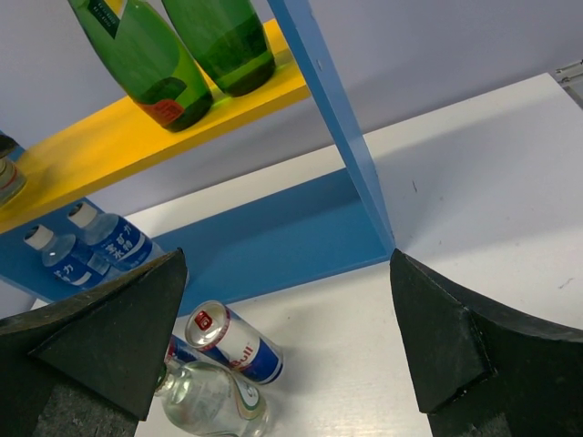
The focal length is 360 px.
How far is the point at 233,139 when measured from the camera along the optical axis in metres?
0.696

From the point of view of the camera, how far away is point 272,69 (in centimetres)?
33.3

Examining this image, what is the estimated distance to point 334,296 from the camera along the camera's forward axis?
48.2 centimetres

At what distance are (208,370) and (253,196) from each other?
1.276 feet

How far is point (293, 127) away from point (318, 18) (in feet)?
0.628

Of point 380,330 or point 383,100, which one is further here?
point 383,100

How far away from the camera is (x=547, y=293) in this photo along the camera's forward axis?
1.228 ft

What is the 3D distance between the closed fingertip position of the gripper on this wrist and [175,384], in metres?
0.243

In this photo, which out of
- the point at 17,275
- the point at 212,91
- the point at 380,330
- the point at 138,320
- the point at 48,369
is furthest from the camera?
the point at 17,275

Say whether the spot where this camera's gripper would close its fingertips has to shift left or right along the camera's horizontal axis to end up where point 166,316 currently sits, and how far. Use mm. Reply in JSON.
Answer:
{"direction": "left", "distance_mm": 42}

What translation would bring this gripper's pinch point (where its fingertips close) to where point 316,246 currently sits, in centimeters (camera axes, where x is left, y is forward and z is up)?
(-3.2, 38.8, -2.6)

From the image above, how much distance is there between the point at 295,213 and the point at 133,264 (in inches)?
10.25

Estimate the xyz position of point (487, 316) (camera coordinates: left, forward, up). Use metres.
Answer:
(-0.043, 0.081, -0.023)

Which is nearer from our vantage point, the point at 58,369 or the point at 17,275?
the point at 58,369

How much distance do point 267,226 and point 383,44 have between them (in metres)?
0.347

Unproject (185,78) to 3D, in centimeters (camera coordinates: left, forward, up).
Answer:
(10.0, 31.5, 12.2)

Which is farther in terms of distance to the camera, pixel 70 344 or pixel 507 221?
pixel 507 221

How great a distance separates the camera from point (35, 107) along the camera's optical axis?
2.174 ft

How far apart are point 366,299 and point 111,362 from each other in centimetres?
39.6

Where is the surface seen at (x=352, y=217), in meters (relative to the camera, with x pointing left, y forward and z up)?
(-0.082, 0.541, -0.001)

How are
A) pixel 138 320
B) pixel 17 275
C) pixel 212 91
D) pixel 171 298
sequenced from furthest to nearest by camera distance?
pixel 17 275, pixel 212 91, pixel 171 298, pixel 138 320

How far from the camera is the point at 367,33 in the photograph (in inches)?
21.71

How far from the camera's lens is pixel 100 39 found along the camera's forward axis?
0.281 m

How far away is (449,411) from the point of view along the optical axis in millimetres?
90

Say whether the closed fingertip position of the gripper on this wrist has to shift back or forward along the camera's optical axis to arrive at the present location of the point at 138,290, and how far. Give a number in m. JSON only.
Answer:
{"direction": "back", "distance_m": 0.041}

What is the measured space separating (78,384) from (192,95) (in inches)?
11.45

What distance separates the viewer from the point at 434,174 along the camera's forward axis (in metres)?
0.540
